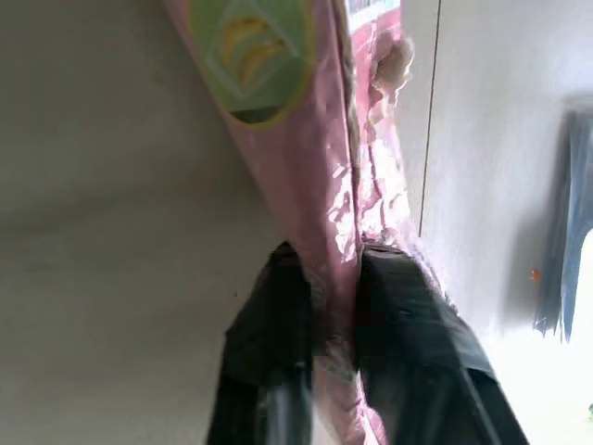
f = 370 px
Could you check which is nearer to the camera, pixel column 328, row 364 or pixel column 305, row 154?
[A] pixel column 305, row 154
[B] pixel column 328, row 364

A

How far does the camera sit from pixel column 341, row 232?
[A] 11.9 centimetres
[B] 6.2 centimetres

B

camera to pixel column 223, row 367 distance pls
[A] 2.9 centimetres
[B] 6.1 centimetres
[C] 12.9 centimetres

B

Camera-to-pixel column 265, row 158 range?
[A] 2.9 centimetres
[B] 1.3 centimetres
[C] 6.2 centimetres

C

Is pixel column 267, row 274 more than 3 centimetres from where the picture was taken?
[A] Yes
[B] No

A

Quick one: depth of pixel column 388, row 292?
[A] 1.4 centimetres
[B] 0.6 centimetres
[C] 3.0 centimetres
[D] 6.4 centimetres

D

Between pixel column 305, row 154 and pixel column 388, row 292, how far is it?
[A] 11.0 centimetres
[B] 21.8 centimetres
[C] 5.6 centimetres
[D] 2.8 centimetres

D

